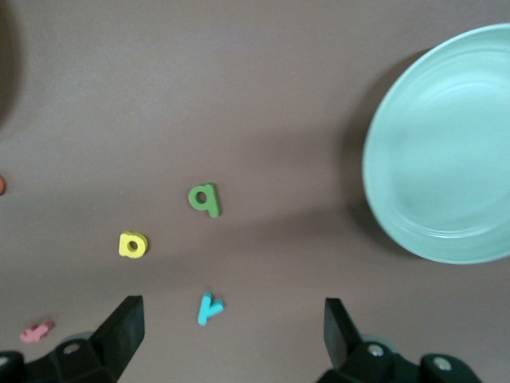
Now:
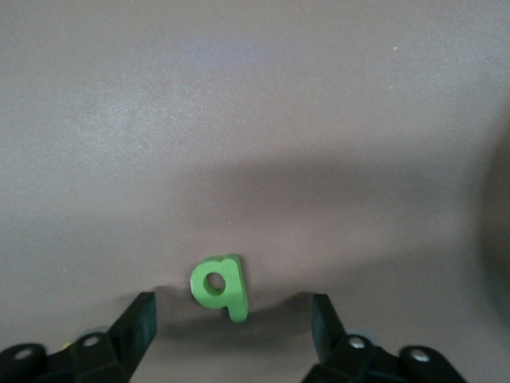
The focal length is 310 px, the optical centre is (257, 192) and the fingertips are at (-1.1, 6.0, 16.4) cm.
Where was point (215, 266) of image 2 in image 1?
[201, 188]
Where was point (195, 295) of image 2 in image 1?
[191, 203]
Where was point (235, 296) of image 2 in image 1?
[212, 204]
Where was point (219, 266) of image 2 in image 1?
[203, 188]
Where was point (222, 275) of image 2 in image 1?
[205, 193]
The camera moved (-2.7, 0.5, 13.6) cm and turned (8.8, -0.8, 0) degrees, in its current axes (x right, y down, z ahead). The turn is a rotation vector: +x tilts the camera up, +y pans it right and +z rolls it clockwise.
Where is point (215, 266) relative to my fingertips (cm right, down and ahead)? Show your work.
Match in image 1: (201, 188)
Lens distortion: small
With the camera's turn undone = (201, 188) rotated by (-8.8, 0.8, 0) degrees = (205, 236)
Shift in y = 236 − 266 = -30 px
Pixels from centre = 236 − 192 = 44 px
Depth = (focal length × move down − pixels from centre × move ahead) / shift = (310 × 0.5 − 44 × 13.6) / (-30) = (155 − 598.4) / (-30) = -443.4 / (-30) = 14.8 cm
Right of the camera = (x − centre x) × depth / focal length = (215 − 257) × 14.8 / 310 = -2.0 cm
Down from the camera = (y − centre y) × depth / focal length = (266 − 192) × 14.8 / 310 = 3.5 cm
From the fingertips = (right, down, depth) − fingertips = (-2.0, 3.5, 14.8) − (-1.1, 6.0, 16.4) = (-0.9, -2.5, -1.6) cm
Is that point where the fingertips would close? no
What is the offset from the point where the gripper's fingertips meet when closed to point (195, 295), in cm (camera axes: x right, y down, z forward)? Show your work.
Match in image 1: (191, 203)
Lens distortion: small
With the camera's turn undone = (191, 203) rotated by (-8.8, 0.8, 0) degrees = (194, 251)
Shift in y = 251 − 295 = -44 px
Pixels from centre = 251 − 192 = 59 px
Depth = (focal length × move down − pixels from centre × move ahead) / shift = (310 × 0.5 − 59 × 13.6) / (-44) = (155 − 802.4) / (-44) = -647.4 / (-44) = 14.7 cm
Right of the camera = (x − centre x) × depth / focal length = (195 − 257) × 14.7 / 310 = -2.9 cm
Down from the camera = (y − centre y) × depth / focal length = (295 − 192) × 14.7 / 310 = 4.9 cm
From the fingertips = (right, down, depth) − fingertips = (-2.9, 4.9, 14.7) − (-1.1, 6.0, 16.4) = (-1.8, -1.1, -1.7) cm
Is that point where the fingertips would close? maybe
